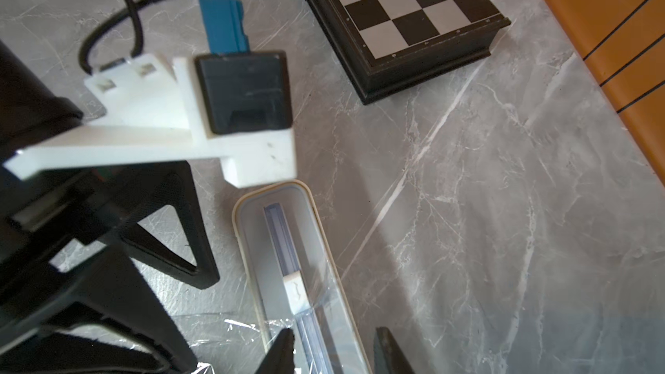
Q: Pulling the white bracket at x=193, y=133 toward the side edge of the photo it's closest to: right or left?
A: Left.
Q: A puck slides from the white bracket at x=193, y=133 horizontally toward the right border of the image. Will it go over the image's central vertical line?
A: Yes.
